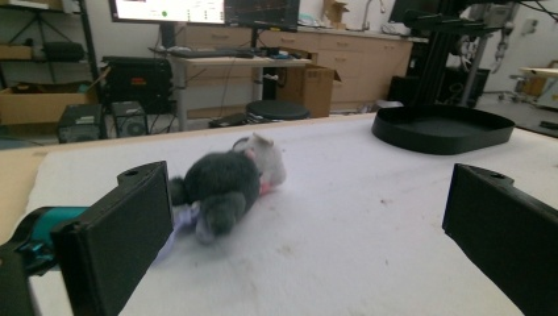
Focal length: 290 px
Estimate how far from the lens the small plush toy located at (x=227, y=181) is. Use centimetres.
22.0 centimetres.

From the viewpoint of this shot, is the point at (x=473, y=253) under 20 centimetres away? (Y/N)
Y.

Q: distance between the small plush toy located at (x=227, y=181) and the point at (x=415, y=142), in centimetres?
32.3 centimetres.

